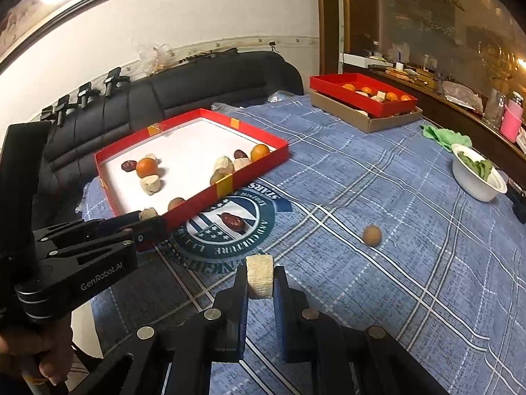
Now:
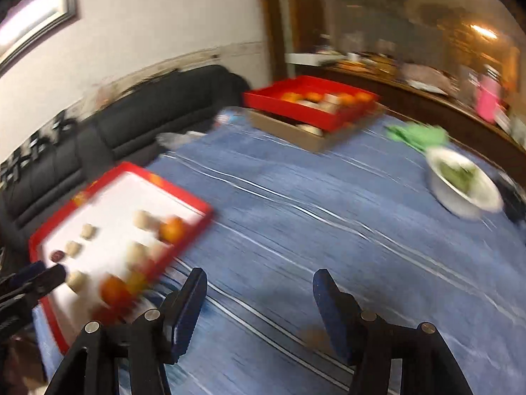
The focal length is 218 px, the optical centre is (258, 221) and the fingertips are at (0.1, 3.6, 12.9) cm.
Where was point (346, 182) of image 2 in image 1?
[388, 153]
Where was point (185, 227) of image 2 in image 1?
[268, 152]
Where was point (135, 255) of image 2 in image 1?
[223, 164]
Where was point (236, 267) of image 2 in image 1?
[306, 186]
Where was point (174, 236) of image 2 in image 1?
[259, 156]
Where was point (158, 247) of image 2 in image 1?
[244, 161]
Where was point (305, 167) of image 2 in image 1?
[356, 137]
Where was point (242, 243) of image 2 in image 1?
[310, 172]
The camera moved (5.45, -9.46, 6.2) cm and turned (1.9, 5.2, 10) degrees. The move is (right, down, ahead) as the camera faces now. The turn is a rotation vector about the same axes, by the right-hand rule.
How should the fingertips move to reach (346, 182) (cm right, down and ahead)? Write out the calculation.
Same point in image 1: (388, 153)
Lens distortion: too large to triangulate
Depth by eye: about 30.2 cm
Right of the camera: about 13.0 cm
Down from the camera: about -5.8 cm
Offset = (right, down, depth) - fingertips = (13.0, -5.8, 30.2) - (0.1, 3.6, 12.9) = (12.9, -9.4, 17.3) cm
If I closed now, would that point be between the fingertips? no
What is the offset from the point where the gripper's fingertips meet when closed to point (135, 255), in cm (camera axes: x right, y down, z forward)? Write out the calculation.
Same point in image 1: (223, 164)
Lens distortion: too large to triangulate
Depth by eye: about 21.6 cm
Right of the camera: about -14.0 cm
Down from the camera: about 3.9 cm
Offset = (right, down, depth) - fingertips = (-14.0, 3.9, 21.6) - (0.1, 3.6, 12.9) = (-14.1, 0.3, 8.7) cm
If I closed now, would that point be between the fingertips? no
